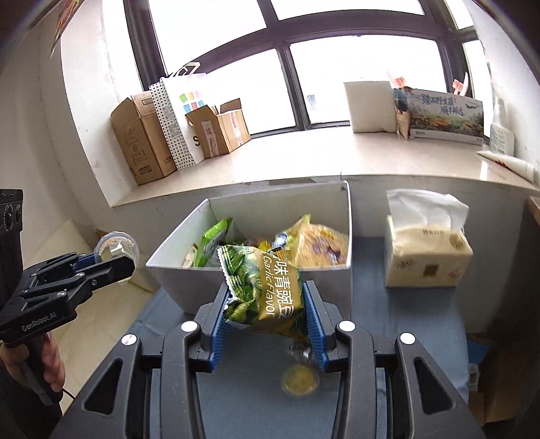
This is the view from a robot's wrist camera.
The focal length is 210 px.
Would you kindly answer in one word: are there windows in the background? Yes
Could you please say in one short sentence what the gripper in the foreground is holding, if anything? The gripper is holding a shiny green and yellow snack packet.
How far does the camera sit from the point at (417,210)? 23.3 cm
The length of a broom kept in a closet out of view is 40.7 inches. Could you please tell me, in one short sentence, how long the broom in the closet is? The broom in the closet is 40.7 inches long.
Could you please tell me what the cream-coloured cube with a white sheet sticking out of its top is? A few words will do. A tissue box
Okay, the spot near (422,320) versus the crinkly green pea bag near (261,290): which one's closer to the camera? the crinkly green pea bag
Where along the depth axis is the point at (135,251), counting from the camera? 15.5 cm
